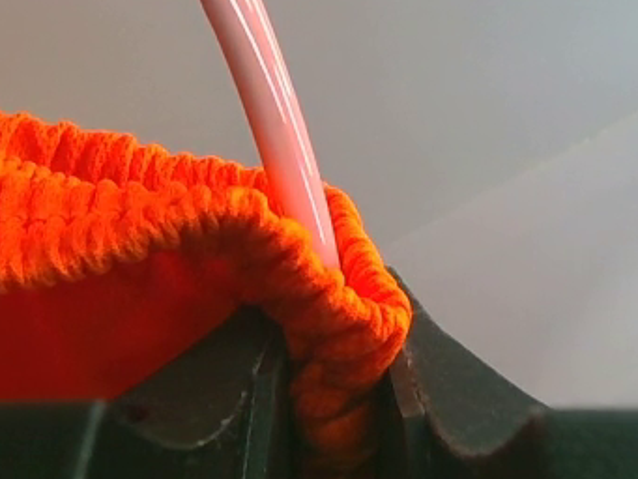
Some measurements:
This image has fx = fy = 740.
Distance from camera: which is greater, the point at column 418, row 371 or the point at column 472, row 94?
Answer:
Given the point at column 418, row 371 and the point at column 472, row 94, the farther one from the lens is the point at column 472, row 94.
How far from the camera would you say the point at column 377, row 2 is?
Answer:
The camera is separated from the point at column 377, row 2 by 540mm.
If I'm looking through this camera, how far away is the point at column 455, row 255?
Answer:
The distance between the lens and the point at column 455, row 255 is 813mm.
